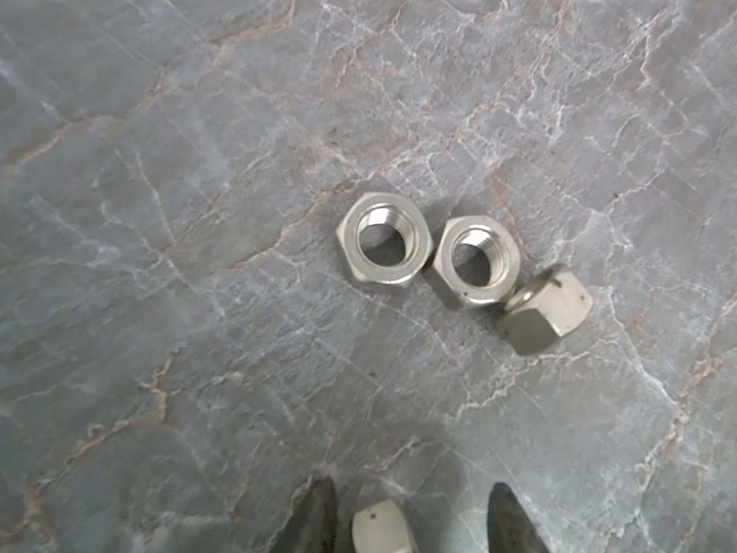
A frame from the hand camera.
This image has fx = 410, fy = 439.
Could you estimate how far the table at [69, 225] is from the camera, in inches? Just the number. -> 4.2
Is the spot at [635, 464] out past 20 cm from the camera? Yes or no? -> no
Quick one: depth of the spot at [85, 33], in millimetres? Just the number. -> 117
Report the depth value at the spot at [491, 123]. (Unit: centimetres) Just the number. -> 12.7
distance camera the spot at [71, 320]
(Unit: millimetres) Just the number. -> 103
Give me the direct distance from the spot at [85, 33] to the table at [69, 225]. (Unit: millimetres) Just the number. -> 51
